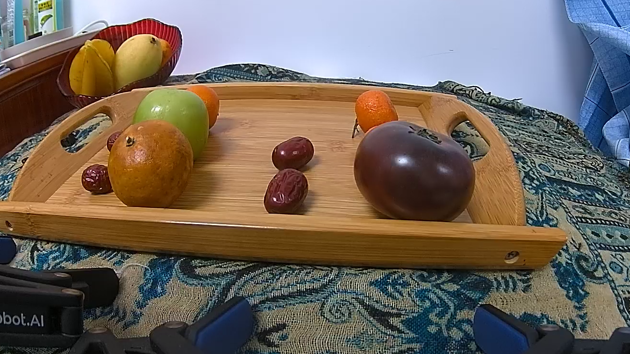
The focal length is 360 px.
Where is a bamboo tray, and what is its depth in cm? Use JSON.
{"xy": [273, 234], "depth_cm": 16.3}
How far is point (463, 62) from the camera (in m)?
0.628
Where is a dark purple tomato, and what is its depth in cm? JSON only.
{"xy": [414, 170], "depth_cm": 16.9}
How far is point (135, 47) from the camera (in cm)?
38.6
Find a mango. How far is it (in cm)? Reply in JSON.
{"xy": [138, 57], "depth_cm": 39.2}
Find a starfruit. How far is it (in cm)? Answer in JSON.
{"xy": [93, 67], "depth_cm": 35.6}
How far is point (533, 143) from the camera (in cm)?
37.4
